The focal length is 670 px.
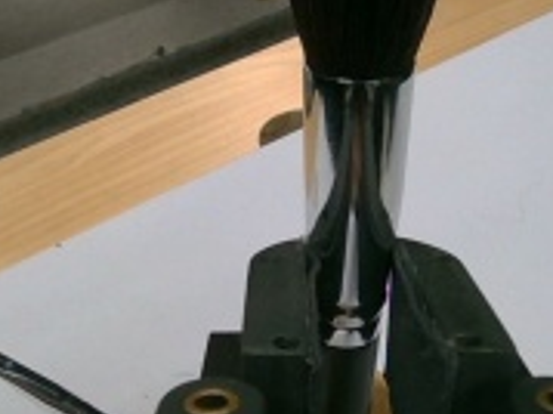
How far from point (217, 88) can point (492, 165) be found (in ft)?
0.56

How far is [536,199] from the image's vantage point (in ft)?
1.02

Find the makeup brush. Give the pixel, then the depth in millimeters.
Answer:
(353,180), 82 millimeters

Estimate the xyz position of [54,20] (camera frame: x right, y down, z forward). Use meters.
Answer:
(-0.524, -0.438, 1.622)

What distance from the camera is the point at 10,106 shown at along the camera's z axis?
1.40 meters

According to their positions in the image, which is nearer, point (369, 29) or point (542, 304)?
point (369, 29)

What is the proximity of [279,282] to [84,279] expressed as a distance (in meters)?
0.21

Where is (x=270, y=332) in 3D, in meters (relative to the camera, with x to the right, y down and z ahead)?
(-0.001, 0.015, 0.077)

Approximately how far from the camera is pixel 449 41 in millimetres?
435

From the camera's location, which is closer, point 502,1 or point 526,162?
point 526,162

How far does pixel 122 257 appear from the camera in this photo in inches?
11.54

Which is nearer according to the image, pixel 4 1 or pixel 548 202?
pixel 548 202

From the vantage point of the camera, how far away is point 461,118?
35.3 cm

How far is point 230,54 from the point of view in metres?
1.56

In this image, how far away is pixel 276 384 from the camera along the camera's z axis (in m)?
0.07

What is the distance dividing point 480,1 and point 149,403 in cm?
35.9

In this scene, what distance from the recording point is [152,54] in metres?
1.52

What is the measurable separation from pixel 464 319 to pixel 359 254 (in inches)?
0.61
